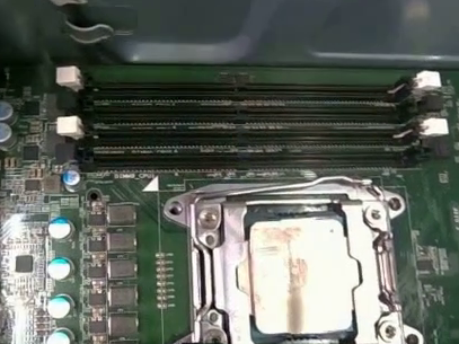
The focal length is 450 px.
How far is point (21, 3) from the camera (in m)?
0.150
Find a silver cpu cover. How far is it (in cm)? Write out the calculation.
Position in the image: (294, 268)
Edge pixels: (192, 288), (393, 264)
Span in the image = sqrt((393 - 192)^2 + (288 - 264)^2) = 202 px
True span ≈ 8.2 cm
Distance = focal length * true span / span in the image = 450 * 8.2 / 202 = 18.3 cm
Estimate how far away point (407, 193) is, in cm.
19.3
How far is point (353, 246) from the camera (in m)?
0.178
